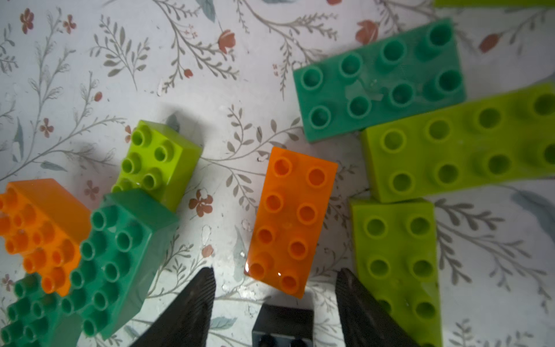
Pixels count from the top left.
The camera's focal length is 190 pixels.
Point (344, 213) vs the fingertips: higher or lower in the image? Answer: higher
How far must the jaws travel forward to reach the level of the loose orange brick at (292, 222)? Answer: 0.9 centimeters
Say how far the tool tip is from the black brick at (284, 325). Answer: 2.8 centimeters
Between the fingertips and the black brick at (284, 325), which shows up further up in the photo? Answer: the fingertips
